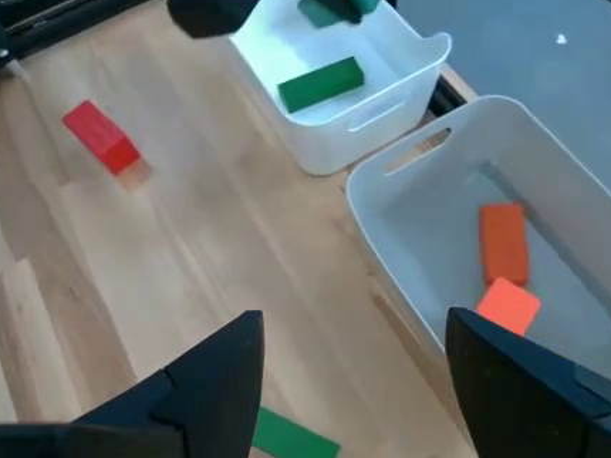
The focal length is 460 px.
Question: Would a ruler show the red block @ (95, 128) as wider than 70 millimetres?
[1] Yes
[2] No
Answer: 2

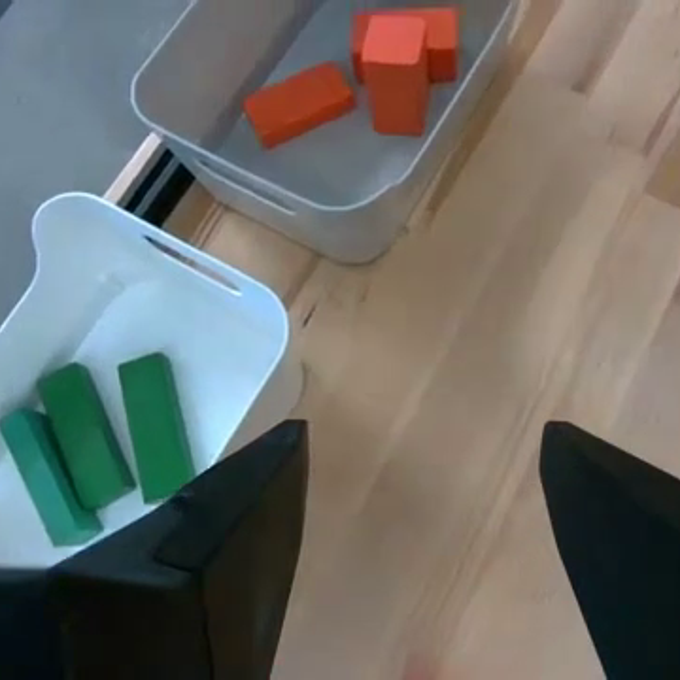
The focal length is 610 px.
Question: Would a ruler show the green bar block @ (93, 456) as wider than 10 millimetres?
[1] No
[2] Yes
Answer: 2

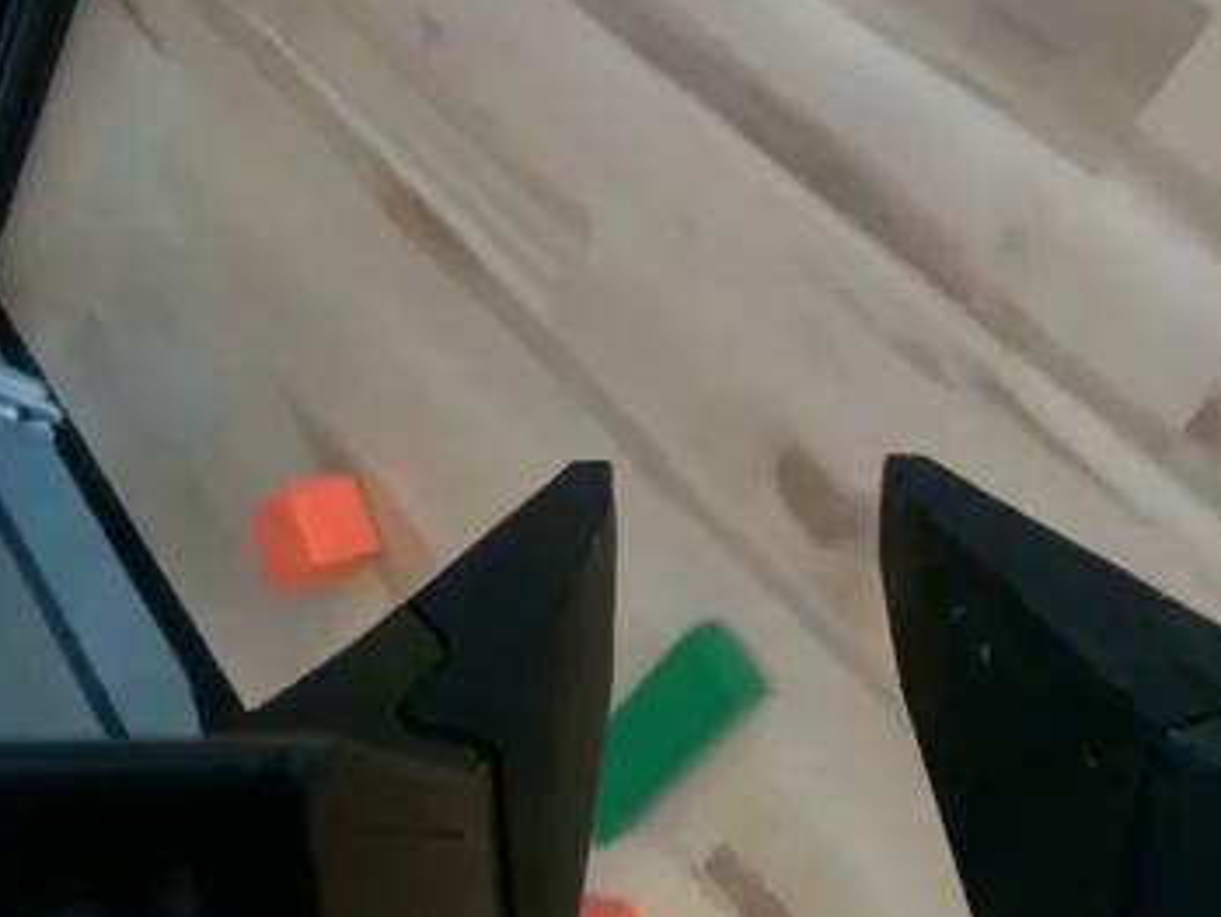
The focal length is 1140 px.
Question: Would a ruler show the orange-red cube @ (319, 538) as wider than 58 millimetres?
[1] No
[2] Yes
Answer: 1

